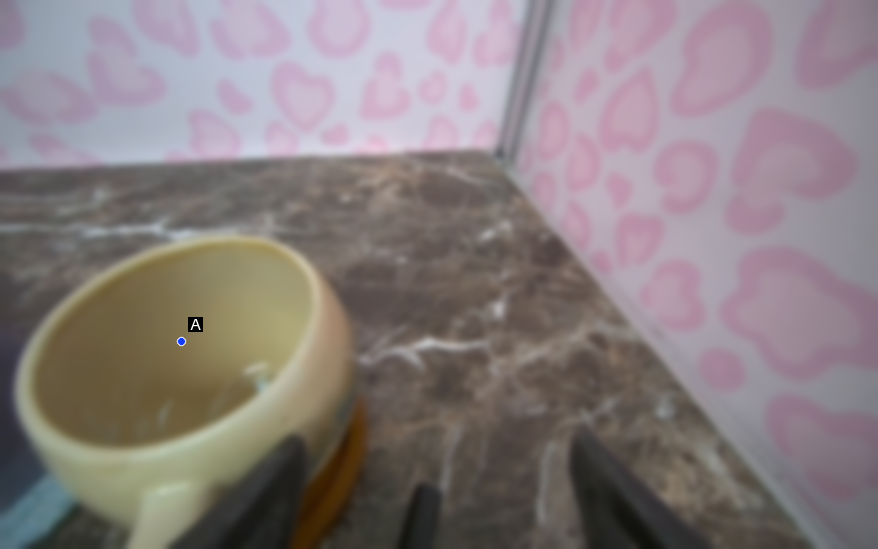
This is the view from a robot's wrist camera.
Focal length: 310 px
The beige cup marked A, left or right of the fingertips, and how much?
Left: 11.9 cm.
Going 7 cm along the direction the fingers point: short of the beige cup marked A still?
No.
